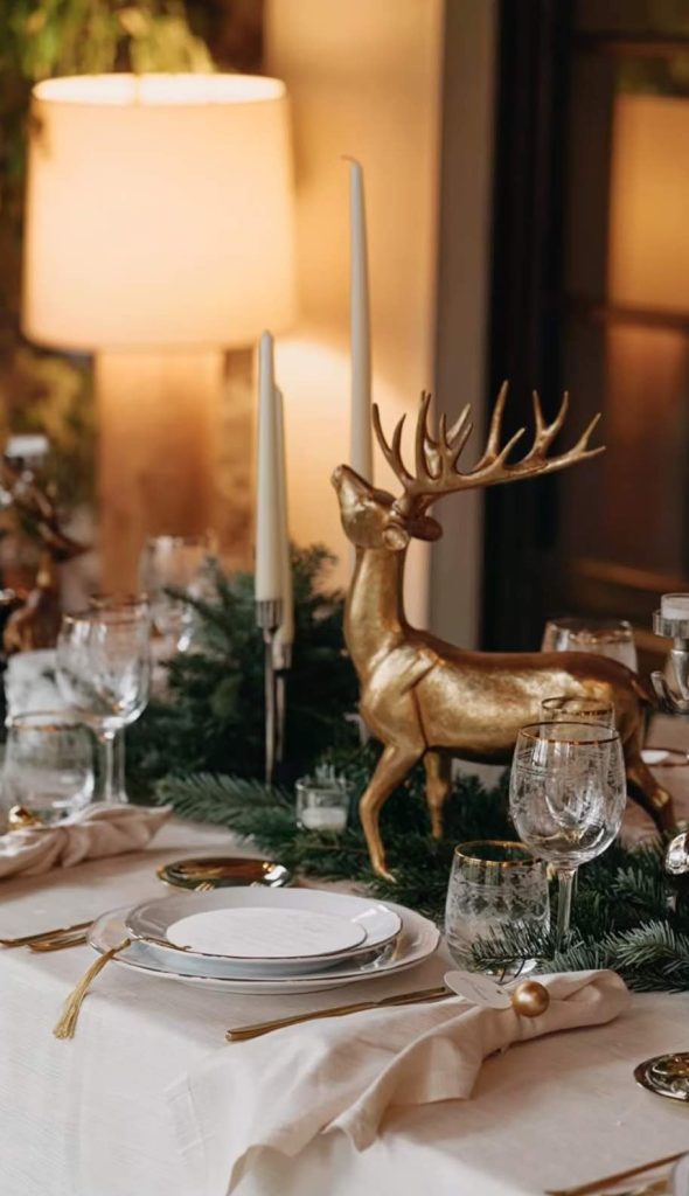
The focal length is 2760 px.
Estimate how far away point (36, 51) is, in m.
4.426
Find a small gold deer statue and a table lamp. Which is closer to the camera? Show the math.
Small gold deer statue: pixel (437, 670), depth ≈ 223.1 cm
Table lamp: pixel (155, 271), depth ≈ 402.6 cm
Compare the depths: 223.1 < 402.6
Closer: small gold deer statue
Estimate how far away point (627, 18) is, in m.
3.971
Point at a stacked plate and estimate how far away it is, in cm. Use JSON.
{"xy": [265, 938], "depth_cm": 205.9}
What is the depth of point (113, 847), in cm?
234.1
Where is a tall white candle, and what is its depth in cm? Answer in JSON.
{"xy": [359, 331], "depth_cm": 239.8}
